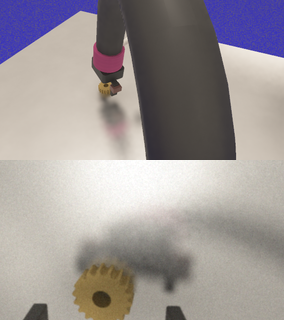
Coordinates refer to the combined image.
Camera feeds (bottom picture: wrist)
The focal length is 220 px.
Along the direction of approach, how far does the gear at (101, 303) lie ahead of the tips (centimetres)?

1.9

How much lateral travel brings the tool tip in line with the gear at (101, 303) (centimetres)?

left 0.5

